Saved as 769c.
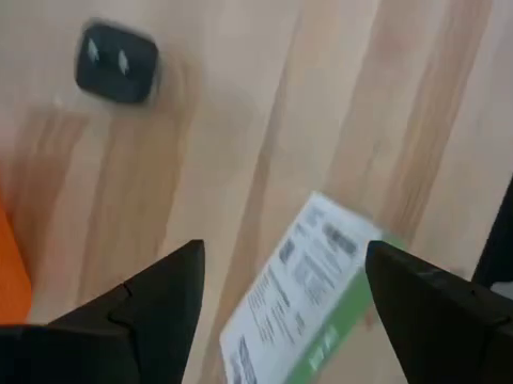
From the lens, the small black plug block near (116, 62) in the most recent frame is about 180 millimetres away.
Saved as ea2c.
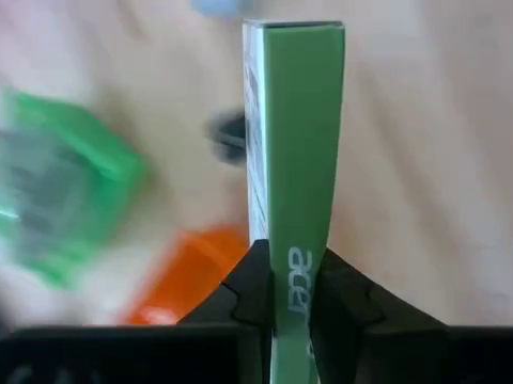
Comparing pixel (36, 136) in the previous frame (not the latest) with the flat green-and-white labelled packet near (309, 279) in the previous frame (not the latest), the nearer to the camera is the flat green-and-white labelled packet near (309, 279) in the previous frame (not the latest).
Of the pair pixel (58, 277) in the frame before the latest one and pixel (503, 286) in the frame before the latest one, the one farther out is pixel (503, 286) in the frame before the latest one.
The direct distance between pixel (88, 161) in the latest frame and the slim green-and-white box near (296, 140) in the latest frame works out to 260 millimetres.
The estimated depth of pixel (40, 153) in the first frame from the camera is 211 millimetres.
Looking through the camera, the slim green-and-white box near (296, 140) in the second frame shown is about 73 millimetres away.
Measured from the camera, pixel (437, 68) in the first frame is 279 millimetres away.
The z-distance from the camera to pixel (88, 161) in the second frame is 286 millimetres.
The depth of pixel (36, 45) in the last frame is 333 millimetres.
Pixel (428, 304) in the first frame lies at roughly 75 millimetres from the camera.
